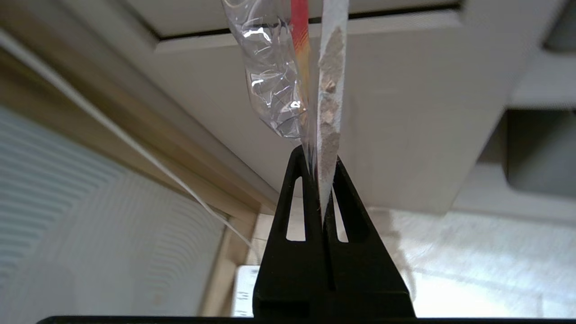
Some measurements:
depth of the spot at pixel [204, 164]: 20.3 inches
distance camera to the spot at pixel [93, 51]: 11.9 inches
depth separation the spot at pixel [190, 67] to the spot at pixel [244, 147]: 8.0 inches
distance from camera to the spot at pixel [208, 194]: 23.8 inches
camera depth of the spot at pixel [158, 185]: 20.3 inches
